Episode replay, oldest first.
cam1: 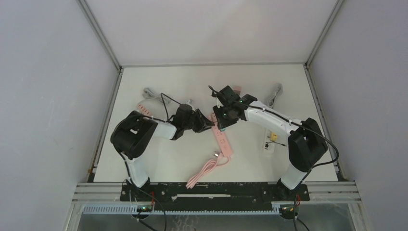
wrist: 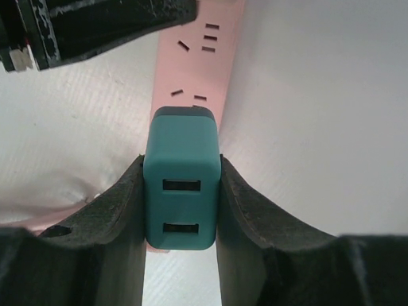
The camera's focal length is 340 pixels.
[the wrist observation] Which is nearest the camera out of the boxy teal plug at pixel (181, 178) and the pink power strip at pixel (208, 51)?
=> The boxy teal plug
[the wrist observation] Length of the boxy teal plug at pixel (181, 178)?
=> Approx. 2.2 inches
